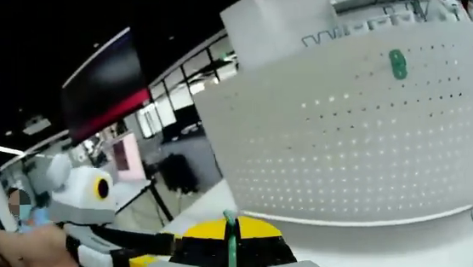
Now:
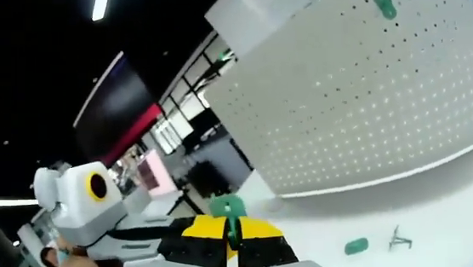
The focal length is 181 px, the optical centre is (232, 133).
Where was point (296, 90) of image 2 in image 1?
[286, 119]
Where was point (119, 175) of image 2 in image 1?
[94, 145]
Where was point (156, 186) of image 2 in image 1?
[127, 169]
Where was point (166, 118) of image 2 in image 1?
[153, 102]
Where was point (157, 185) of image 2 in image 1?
[128, 168]
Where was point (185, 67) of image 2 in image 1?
[185, 57]
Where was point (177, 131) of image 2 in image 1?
[160, 118]
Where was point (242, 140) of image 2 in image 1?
[219, 149]
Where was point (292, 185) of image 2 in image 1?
[257, 204]
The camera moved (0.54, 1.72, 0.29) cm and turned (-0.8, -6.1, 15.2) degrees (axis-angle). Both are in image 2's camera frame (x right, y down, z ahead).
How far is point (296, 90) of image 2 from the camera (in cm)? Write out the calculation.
Match in image 1: (286, 119)
Lens distortion: too large to triangulate
Estimated depth ≈ 31.1 cm
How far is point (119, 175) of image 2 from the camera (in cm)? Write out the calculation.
Match in image 1: (94, 145)
Lens distortion: too large to triangulate
Estimated depth ≈ 388.3 cm
